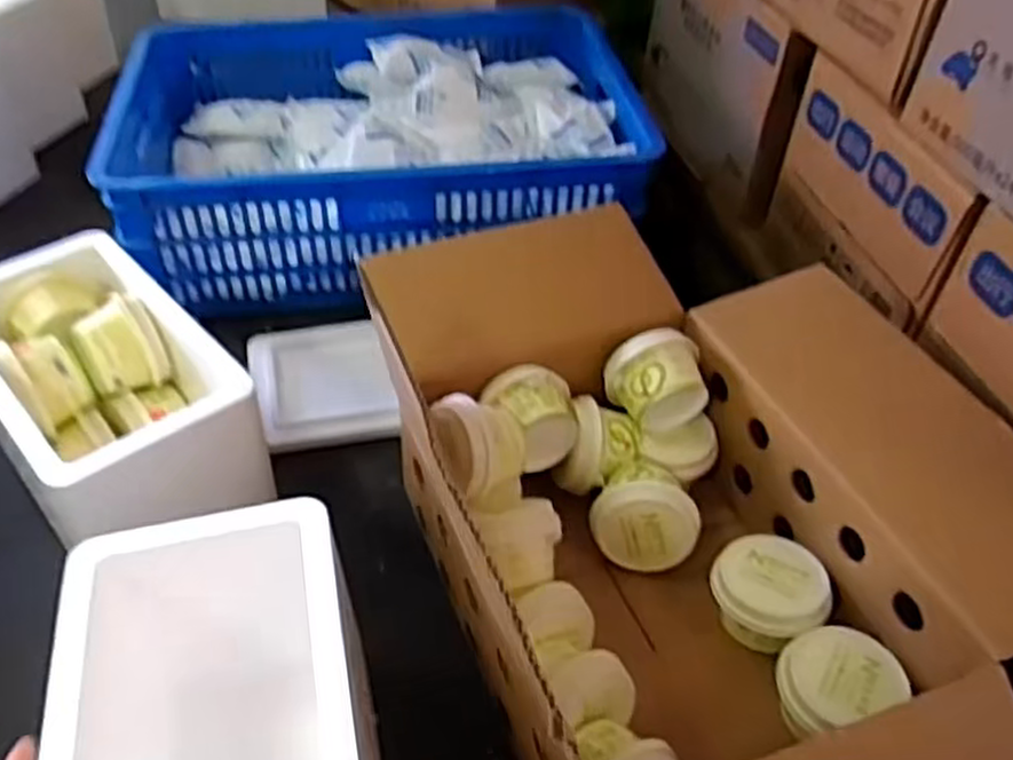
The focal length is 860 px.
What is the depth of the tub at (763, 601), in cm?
67.9
